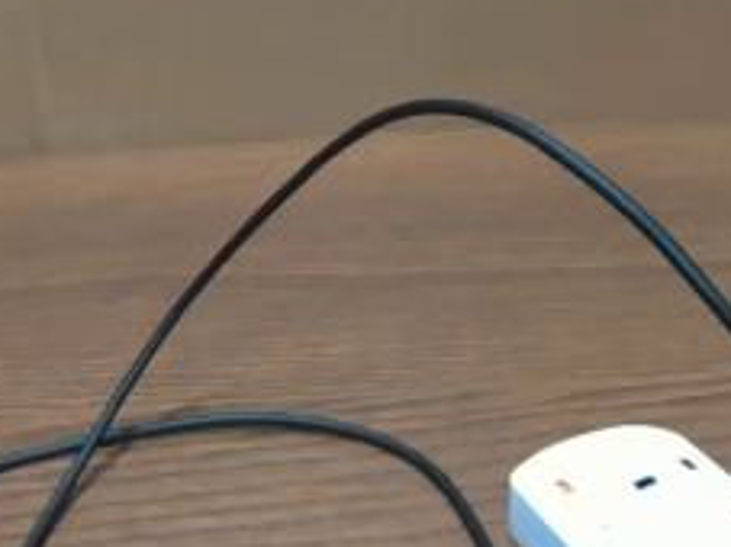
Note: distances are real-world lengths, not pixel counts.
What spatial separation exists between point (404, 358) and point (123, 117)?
0.284 m

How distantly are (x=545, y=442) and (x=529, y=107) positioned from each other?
295 mm

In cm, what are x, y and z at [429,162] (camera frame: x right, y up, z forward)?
(3.7, 6.4, 59.9)

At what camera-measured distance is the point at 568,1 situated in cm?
60.3

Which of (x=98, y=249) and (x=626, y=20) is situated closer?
(x=98, y=249)

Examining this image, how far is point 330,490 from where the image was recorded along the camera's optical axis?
0.373 m

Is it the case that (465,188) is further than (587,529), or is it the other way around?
(465,188)

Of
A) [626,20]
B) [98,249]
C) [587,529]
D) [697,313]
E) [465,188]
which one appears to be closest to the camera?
[587,529]

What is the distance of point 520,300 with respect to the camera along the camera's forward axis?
47.2 cm

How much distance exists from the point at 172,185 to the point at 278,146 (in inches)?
2.99

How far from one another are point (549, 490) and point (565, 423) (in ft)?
0.225

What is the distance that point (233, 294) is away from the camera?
1.599 ft

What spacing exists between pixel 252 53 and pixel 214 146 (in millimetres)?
64

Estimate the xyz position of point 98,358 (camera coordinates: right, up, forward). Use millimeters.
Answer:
(-114, -36, 448)

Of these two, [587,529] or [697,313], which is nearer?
[587,529]

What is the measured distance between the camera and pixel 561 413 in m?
0.405

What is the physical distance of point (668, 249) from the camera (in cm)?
25.7

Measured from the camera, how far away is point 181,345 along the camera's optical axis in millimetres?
453

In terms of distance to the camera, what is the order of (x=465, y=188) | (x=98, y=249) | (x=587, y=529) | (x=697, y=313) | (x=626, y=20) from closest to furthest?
(x=587, y=529) < (x=697, y=313) < (x=98, y=249) < (x=465, y=188) < (x=626, y=20)

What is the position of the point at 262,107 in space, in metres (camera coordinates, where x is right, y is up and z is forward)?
(-0.063, 0.102, 0.630)

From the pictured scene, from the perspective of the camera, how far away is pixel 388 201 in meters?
0.562

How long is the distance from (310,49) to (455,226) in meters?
0.156

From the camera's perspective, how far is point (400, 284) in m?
0.490
